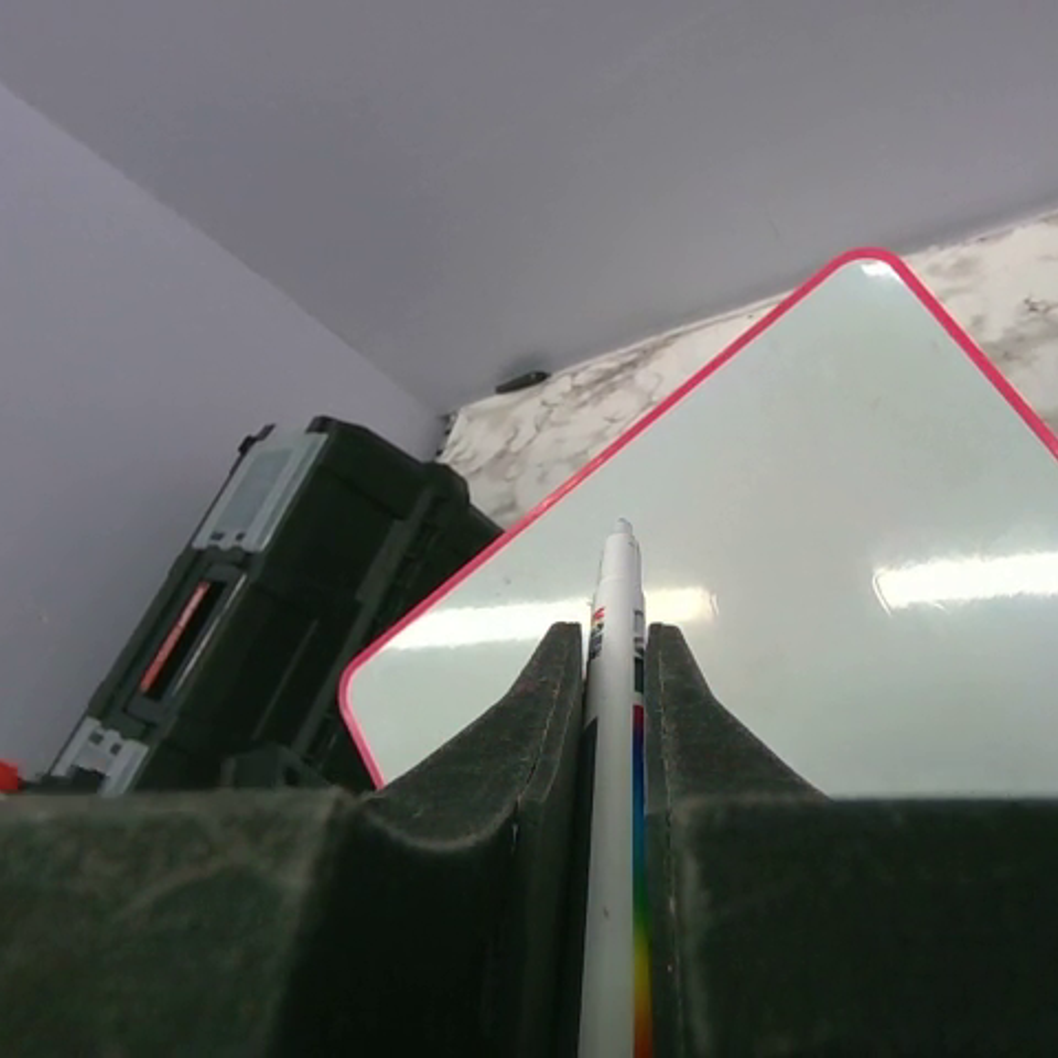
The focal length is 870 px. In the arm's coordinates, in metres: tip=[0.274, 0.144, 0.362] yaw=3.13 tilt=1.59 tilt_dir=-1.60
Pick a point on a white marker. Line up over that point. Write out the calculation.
White marker: at (605, 1003)
Where the gripper would land: (623, 648)
Offset right in the picture: about 0.019 m, ignoring height (the point only appears left of the landing spot because of the viewpoint)
Offset up in the picture: about -0.063 m
Picture right, in the arm's axes = (cos(yaw), sin(yaw)) = (cos(3.13), sin(3.13)) = (-1.000, 0.012)
Picture up, in the arm's axes = (-sin(yaw), cos(yaw)) = (-0.012, -1.000)
Move = offset right * picture right + offset up * picture up = 0.019 * (-1.000, 0.012) + (-0.063) * (-0.012, -1.000) = (-0.018, 0.063) m
New position = tip + move = (0.274, 0.144) + (-0.018, 0.063) = (0.256, 0.207) m
Distance to move = sqrt((-0.018)^2 + 0.063^2) = 0.066 m
Already lined up (within 0.02 m)? 0.066 >= 0.02, so no
